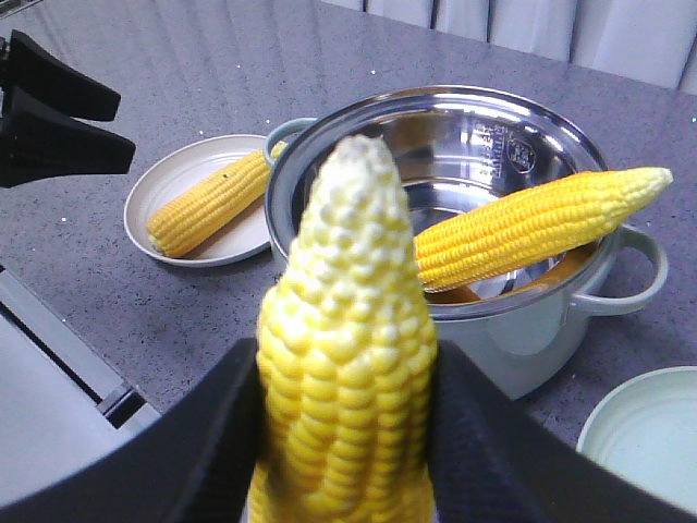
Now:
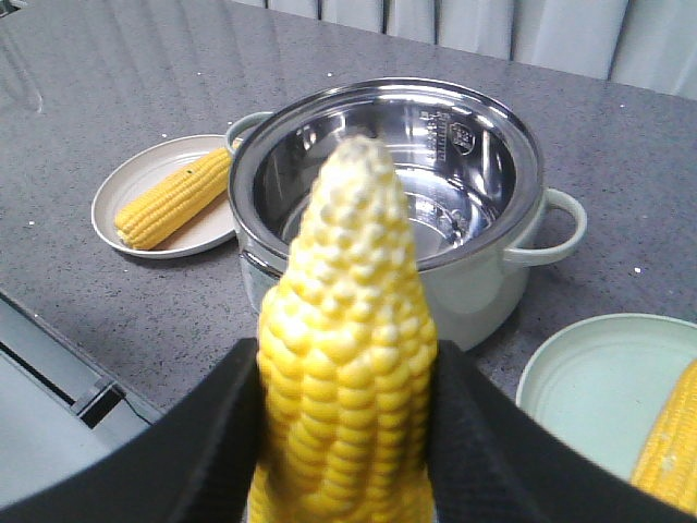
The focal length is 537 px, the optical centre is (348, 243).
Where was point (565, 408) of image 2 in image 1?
[626, 467]
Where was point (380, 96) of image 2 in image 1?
[434, 105]
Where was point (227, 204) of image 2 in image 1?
[262, 212]
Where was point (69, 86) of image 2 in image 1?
[107, 75]
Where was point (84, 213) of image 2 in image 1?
[117, 212]
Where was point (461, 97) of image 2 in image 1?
[523, 112]
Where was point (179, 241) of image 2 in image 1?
[211, 249]
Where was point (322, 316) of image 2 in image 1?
moved
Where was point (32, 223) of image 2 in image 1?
[64, 220]
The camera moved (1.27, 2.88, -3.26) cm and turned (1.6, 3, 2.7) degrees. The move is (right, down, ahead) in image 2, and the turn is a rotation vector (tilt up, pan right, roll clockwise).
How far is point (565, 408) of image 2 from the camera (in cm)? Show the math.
Match in image 1: (626, 467)
Lens distortion: small
Corrected for the turn = (626, 467) rotated by (-1.6, -3, -2.7) degrees = (605, 466)
Shift in y = 466 - 408 = 58 px
Pixels from centre = 466 - 243 = 223 px
Depth = (focal length * move down - pixels from centre * move ahead) / shift = (537 * 2.88 - 223 * (-3.26)) / 58 = (1546.56 - (-726.98)) / 58 = 2273.54 / 58 = 39.2 cm
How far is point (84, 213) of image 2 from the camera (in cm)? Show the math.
Match in image 1: (117, 212)
Lens distortion: small
Corrected for the turn = (117, 212) rotated by (-1.6, -3, -2.7) degrees = (82, 238)
Shift in y = 238 - 213 = 25 px
Pixels from centre = 238 - 243 = -5 px
Depth = (focal length * move down - pixels from centre * move ahead) / shift = (537 * 2.88 - (-5) * (-3.26)) / 25 = (1546.56 - 16.3) / 25 = 1530.26 / 25 = 61.2 cm
